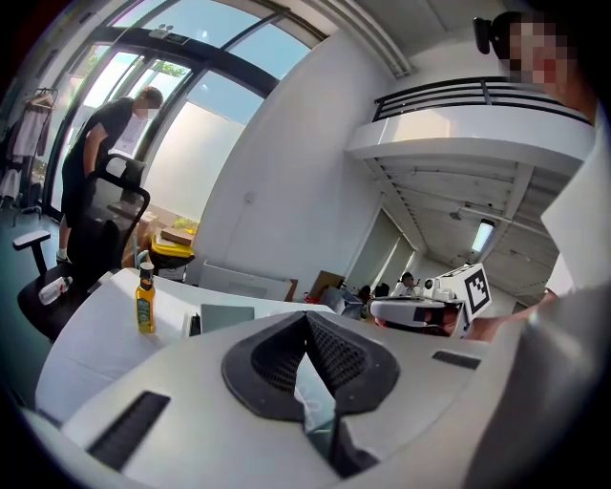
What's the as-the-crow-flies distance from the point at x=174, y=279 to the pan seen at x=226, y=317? 4.1 feet
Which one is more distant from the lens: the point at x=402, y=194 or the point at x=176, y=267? Farther: the point at x=402, y=194
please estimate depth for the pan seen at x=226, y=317 I'd say 1.0 feet.
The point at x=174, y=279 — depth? 3.4 feet, roughly.
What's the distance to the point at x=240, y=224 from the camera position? The point at x=240, y=224 sits about 4.6 feet away.
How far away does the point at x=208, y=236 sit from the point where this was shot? About 4.2 feet.
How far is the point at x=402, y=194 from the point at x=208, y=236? 10.7 feet
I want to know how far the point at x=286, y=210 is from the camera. It's 5.3 feet away.
